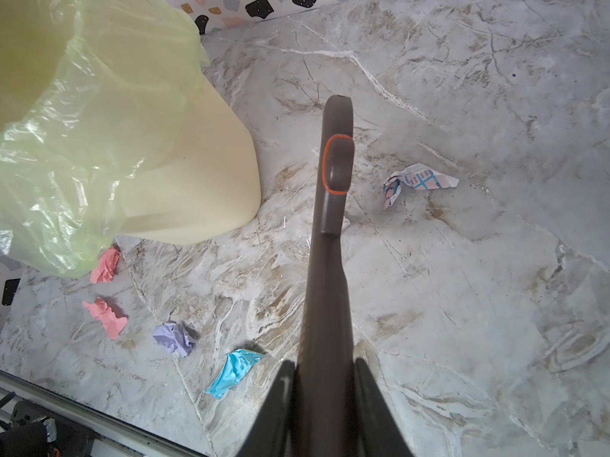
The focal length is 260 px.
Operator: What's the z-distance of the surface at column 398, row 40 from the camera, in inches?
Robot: 15.8 in.
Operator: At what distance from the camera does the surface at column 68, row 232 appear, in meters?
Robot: 0.216 m.
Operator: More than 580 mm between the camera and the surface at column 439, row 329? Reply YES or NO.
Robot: NO.
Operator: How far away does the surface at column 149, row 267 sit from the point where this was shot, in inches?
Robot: 18.8 in.
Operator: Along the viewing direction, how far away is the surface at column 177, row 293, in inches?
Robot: 17.3 in.
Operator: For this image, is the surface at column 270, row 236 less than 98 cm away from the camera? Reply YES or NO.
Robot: YES.
